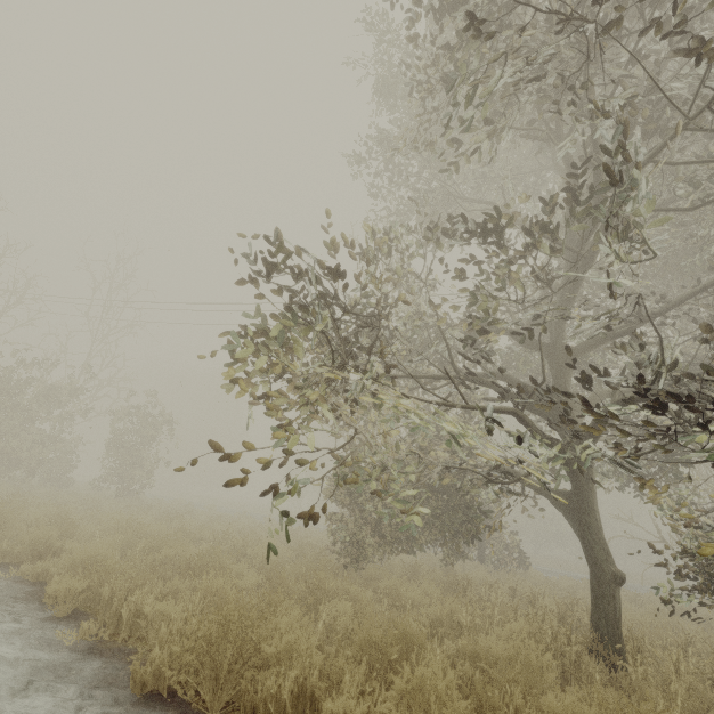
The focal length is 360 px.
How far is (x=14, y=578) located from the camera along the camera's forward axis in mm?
5687

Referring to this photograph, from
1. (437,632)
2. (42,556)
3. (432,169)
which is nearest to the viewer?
(437,632)

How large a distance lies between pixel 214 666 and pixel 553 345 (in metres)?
7.39

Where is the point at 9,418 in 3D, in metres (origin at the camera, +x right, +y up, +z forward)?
(-14.04, -2.48, 14.68)

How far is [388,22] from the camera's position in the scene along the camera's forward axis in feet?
28.4

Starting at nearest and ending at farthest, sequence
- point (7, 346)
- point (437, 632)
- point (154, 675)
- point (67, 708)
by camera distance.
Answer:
point (67, 708), point (154, 675), point (437, 632), point (7, 346)

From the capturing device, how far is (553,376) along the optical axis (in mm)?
7261

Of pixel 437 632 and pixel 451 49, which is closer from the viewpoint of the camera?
pixel 451 49

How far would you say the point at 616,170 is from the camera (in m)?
3.24

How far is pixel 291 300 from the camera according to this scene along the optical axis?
13.6 ft

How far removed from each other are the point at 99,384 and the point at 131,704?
870 inches

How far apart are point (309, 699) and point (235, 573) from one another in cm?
398

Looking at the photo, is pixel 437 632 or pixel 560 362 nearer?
pixel 437 632

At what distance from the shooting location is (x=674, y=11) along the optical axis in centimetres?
260

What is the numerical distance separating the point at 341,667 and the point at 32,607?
172 inches

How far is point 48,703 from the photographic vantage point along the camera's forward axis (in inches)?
120

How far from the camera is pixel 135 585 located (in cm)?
499

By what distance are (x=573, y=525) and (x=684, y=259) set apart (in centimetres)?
769

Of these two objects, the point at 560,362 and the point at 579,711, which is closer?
the point at 579,711

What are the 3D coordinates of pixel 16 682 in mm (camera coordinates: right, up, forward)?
(-3057, -2923, 3249)

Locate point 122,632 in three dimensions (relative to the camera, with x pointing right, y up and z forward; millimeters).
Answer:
(-2658, -3122, 4110)

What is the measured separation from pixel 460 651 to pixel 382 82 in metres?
12.5
